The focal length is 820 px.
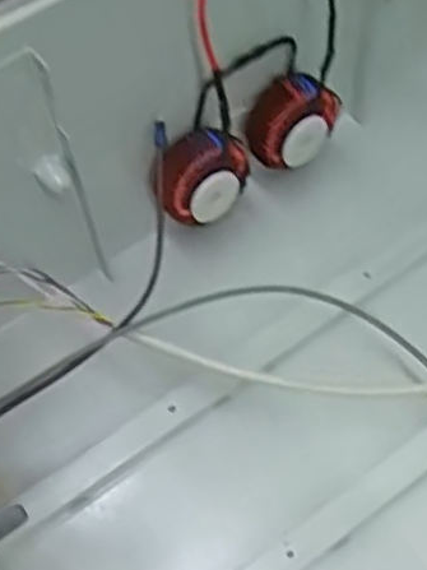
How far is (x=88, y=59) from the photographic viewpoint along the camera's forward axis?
50.3 cm

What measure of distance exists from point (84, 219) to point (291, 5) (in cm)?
19.1

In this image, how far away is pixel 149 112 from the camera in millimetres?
562

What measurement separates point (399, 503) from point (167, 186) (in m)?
0.262

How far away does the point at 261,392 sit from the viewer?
568 mm

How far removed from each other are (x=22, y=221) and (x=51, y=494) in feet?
0.579

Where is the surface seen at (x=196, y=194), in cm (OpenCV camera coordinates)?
(-1.0, -5.9, 58.2)

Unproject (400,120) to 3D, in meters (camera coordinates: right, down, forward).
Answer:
(0.158, -0.135, 0.712)

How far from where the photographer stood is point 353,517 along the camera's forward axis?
20.34 inches

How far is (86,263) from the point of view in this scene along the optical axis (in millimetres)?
615

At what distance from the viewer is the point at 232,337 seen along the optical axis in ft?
1.893

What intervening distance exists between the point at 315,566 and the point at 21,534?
0.191 m

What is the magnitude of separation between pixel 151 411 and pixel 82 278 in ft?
0.421

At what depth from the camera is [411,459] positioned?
1.753ft

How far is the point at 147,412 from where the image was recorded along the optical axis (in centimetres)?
56.0

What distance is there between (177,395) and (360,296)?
15.3 centimetres

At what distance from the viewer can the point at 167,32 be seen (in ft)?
1.689

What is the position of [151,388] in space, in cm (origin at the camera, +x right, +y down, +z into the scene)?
(-4.3, 7.1, 56.6)
